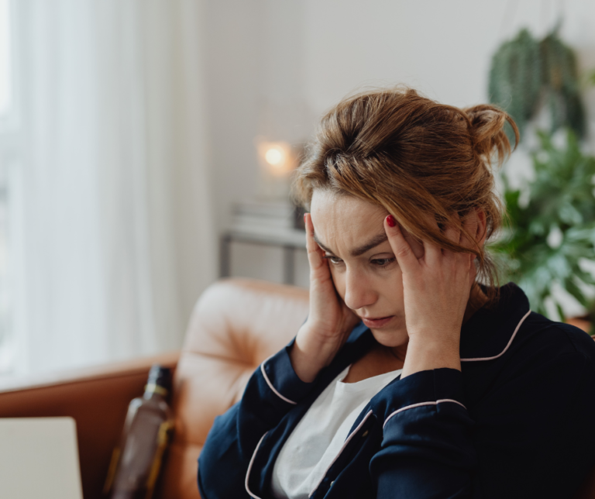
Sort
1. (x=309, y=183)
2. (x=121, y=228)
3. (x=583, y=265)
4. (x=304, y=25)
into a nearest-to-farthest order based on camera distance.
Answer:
(x=309, y=183) → (x=583, y=265) → (x=121, y=228) → (x=304, y=25)

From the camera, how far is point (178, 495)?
1271mm

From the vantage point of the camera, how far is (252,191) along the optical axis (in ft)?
9.58

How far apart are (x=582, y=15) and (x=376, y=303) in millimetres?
1402

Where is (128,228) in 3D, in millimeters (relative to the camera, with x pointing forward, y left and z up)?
(2254, 709, 89)

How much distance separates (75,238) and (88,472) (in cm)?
107

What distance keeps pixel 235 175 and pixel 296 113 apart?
0.56m

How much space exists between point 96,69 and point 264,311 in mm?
1331

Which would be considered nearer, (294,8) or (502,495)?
(502,495)

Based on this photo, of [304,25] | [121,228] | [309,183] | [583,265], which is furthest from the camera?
[304,25]

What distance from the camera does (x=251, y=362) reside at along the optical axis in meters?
1.34

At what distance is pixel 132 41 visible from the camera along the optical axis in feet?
7.07

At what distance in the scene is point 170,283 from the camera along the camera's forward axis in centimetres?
231

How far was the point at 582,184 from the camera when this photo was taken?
1.41m

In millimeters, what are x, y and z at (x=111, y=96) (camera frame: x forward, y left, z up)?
(2131, 738, 606)

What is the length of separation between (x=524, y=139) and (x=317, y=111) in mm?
1037

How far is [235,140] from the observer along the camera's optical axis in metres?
2.82

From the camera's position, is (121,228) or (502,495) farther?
(121,228)

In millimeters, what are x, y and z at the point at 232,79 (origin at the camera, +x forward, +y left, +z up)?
(2773, 337, 877)

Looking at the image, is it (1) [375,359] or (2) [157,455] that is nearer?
(1) [375,359]

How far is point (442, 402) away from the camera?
71cm

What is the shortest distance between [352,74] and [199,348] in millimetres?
1495

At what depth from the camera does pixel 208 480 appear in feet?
3.23
